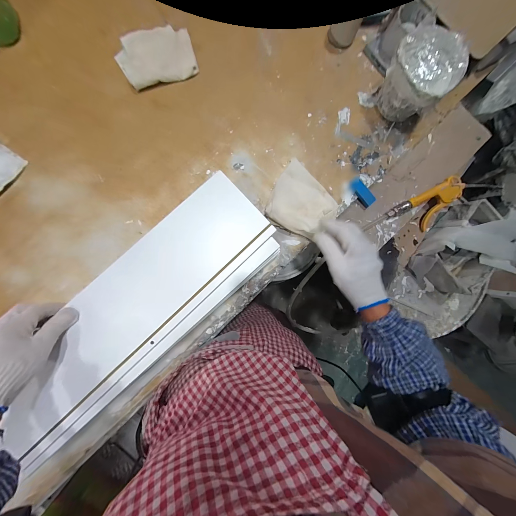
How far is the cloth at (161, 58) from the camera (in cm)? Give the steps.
Edge pixels: (117, 64), (192, 46)
True span ≈ 16.5 cm
Span in pixels = sqrt((192 - 117)^2 + (64 - 46)^2) = 77 px
Focal length ≈ 220 px
Depth = focal length * true span / span in pixels = 220 * 16.5 / 77 = 47.1 cm
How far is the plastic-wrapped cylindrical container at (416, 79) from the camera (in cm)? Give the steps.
Edge pixels: (442, 26), (397, 122)
True span ≈ 22.6 cm
Span in pixels = sqrt((442 - 397)^2 + (122 - 26)^2) = 106 px
Depth = focal length * true span / span in pixels = 220 * 22.6 / 106 = 46.9 cm
